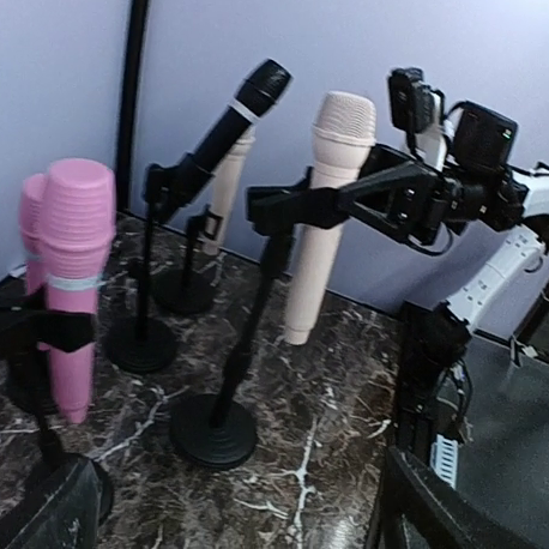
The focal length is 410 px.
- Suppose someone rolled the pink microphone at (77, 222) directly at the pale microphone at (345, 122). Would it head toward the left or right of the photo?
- right
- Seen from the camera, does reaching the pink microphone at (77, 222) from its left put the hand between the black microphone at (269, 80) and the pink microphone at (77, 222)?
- no
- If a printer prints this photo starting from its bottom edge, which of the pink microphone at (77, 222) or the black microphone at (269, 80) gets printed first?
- the pink microphone
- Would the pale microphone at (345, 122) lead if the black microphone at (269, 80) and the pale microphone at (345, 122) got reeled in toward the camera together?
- yes
